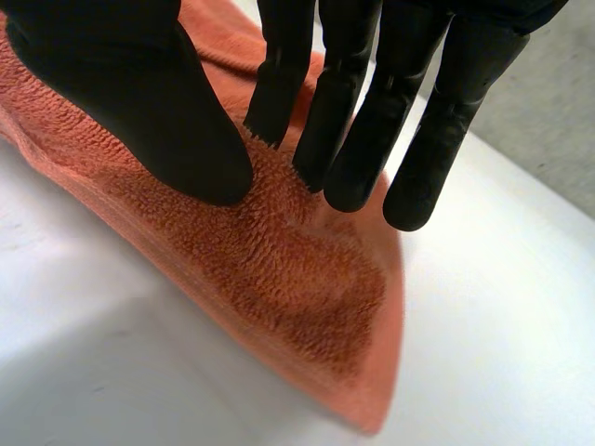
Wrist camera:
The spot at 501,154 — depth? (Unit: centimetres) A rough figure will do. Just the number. 52
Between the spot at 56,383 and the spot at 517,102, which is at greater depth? spot at 517,102
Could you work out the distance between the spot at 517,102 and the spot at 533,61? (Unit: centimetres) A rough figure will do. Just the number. 5
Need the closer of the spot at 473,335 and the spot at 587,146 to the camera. spot at 473,335
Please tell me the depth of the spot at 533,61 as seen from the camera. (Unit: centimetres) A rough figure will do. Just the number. 47
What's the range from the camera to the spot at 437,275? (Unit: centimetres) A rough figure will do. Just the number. 22
